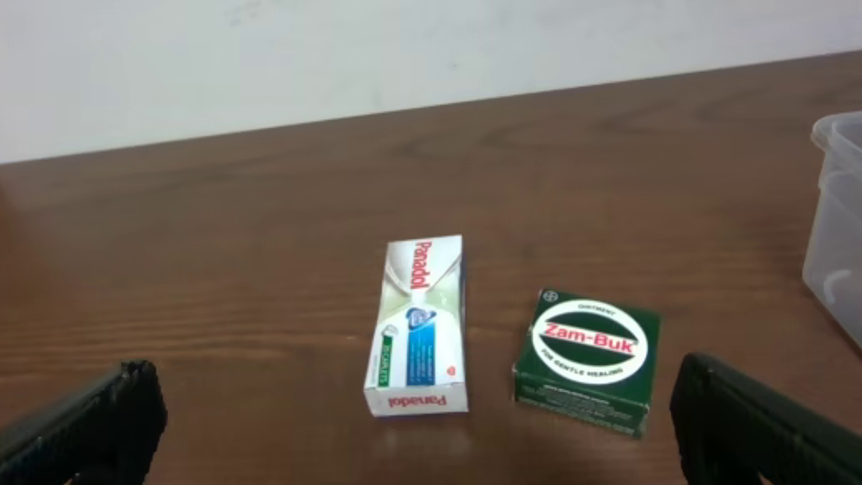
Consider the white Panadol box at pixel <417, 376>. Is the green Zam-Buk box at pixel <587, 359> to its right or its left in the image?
right

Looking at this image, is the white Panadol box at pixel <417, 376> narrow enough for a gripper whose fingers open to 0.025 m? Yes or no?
no

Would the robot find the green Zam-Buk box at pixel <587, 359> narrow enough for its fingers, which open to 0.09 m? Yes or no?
yes

